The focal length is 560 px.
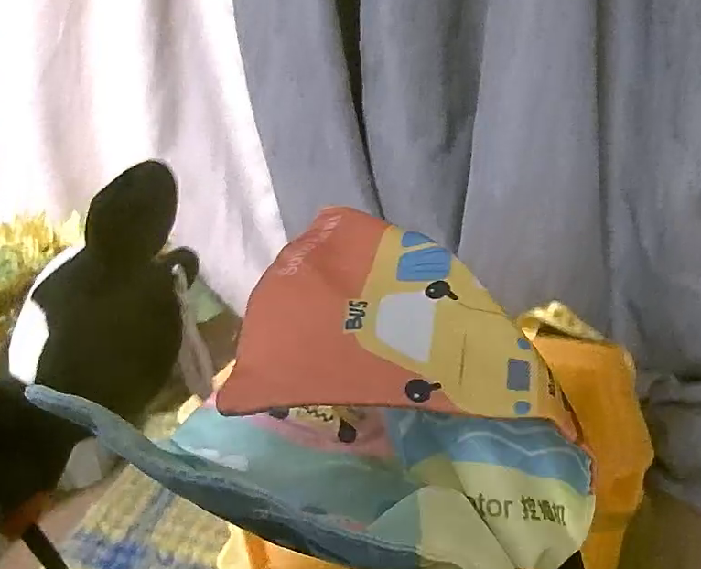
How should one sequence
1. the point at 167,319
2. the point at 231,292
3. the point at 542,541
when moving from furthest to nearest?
the point at 231,292 → the point at 167,319 → the point at 542,541

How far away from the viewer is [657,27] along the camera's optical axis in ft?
1.23

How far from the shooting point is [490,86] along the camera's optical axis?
1.349ft

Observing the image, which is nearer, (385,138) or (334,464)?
(334,464)

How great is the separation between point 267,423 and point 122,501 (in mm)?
457

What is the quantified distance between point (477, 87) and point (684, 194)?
7.68 inches

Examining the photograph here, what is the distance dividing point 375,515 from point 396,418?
0.061ft

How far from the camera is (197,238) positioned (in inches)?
22.97

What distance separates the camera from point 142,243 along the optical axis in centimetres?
15.8

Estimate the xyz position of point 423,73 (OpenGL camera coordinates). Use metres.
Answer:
(0.050, 0.177, -0.447)

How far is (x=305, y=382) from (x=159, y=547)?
0.40m

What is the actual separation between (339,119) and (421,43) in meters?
0.09

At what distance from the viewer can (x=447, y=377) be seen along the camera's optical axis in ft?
0.33

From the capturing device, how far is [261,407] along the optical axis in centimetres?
10.5

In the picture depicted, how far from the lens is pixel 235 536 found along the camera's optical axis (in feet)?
1.23

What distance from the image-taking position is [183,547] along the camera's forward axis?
417mm

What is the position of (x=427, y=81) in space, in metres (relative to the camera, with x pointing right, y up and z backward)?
(0.055, 0.171, -0.451)

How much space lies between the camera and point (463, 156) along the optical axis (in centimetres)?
47.3

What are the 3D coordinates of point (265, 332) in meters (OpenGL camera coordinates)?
(-0.018, -0.009, -0.118)

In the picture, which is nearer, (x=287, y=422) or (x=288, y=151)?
(x=287, y=422)

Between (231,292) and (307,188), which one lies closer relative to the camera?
(307,188)

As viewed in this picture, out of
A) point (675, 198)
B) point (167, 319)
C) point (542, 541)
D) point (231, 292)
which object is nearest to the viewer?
point (542, 541)

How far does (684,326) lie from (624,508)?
233 millimetres
